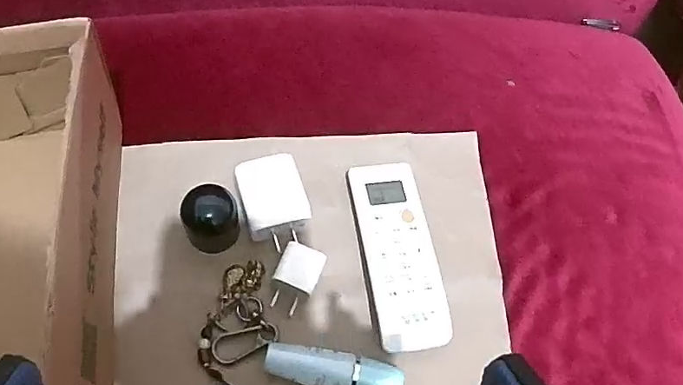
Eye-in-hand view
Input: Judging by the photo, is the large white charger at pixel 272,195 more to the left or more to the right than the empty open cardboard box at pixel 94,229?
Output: Right
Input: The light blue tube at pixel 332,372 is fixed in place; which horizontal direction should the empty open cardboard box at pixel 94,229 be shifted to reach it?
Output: Right
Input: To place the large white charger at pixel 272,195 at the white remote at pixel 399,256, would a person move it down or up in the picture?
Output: Down
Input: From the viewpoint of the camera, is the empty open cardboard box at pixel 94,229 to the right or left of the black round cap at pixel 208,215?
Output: Left
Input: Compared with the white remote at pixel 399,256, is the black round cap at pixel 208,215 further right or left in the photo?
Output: Left
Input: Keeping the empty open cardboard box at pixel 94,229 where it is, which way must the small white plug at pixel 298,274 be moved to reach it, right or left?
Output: Left
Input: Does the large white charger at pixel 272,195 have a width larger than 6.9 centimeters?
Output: Nope
